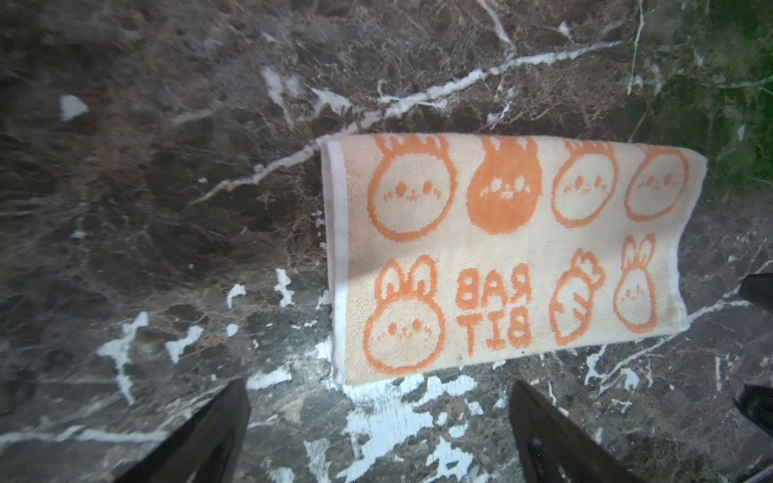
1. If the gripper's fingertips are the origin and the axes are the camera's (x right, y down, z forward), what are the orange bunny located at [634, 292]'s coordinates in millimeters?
(190, -16, 104)
